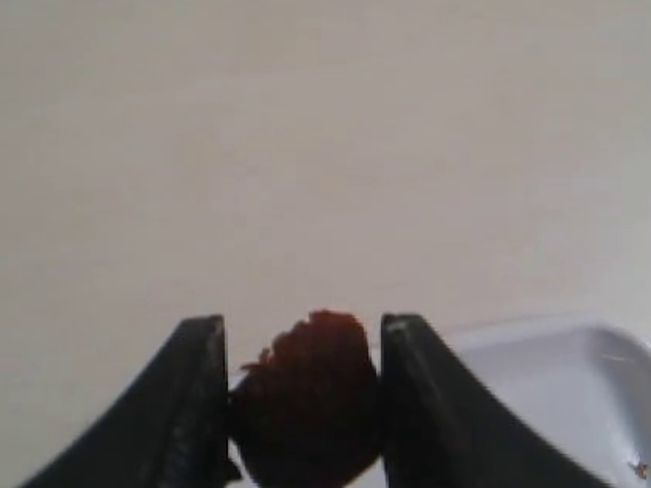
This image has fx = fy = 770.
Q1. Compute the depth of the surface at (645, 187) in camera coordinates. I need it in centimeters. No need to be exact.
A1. The surface at (645, 187) is at a depth of 35 centimeters.

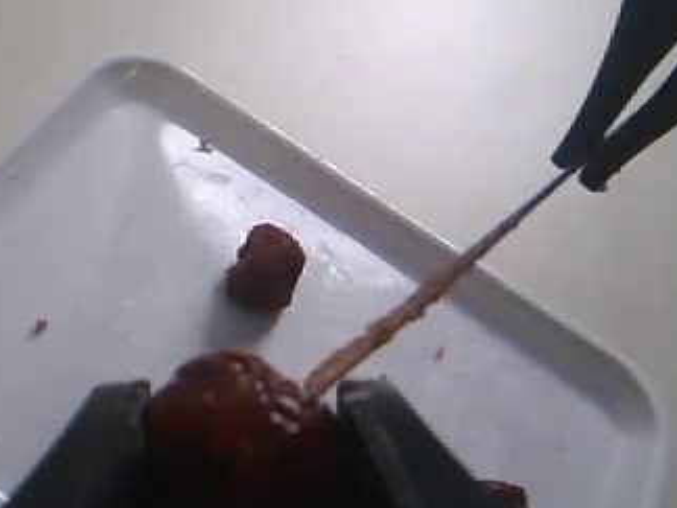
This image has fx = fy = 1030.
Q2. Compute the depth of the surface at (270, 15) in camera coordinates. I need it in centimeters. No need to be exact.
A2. The surface at (270, 15) is at a depth of 46 centimeters.

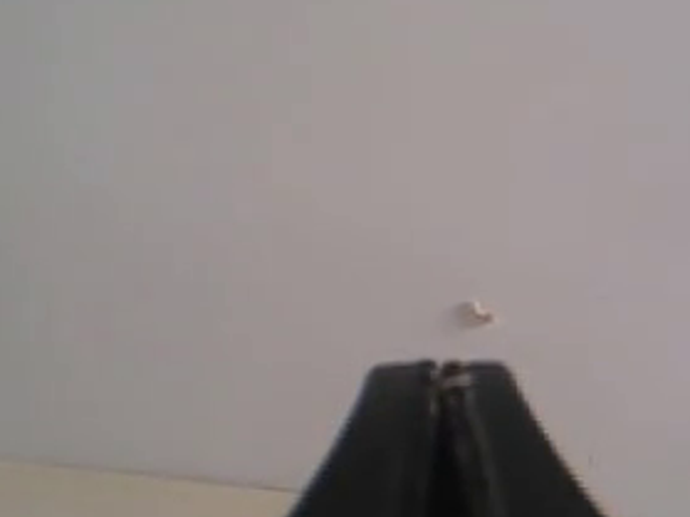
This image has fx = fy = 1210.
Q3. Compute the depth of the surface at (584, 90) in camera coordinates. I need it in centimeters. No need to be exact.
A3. The surface at (584, 90) is at a depth of 65 centimeters.

